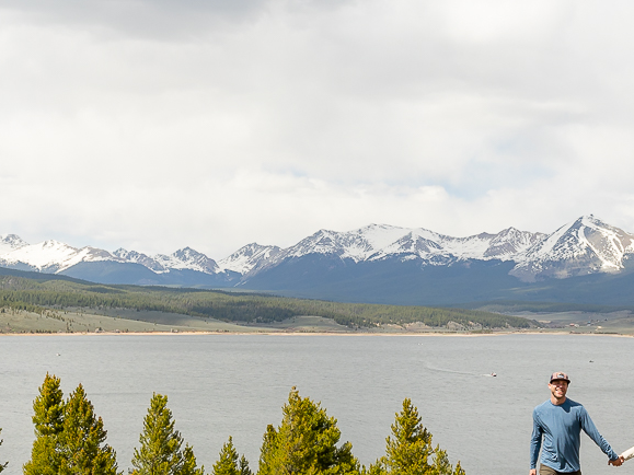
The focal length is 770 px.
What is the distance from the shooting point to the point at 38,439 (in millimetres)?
40435

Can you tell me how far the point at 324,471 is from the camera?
38546mm

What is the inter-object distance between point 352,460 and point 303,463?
11.8ft

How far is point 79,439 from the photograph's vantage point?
40699 millimetres

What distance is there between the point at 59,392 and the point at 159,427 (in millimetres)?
5628

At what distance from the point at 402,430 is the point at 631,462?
38816 mm

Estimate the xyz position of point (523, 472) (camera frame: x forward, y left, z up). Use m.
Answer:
(58.13, -15.90, -18.24)

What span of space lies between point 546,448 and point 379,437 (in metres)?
61.9

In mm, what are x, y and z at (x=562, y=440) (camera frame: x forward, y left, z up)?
(11434, -3705, -3108)

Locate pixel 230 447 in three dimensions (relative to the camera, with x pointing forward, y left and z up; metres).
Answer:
(43.01, 4.82, -11.96)

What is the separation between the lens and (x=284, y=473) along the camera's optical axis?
125 feet

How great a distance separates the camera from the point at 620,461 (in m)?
11.8

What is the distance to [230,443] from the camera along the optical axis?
43890 millimetres

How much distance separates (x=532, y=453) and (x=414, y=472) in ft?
82.7

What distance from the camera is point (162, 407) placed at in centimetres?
4340

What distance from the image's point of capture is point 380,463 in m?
41.3

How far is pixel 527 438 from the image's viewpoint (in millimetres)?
70778
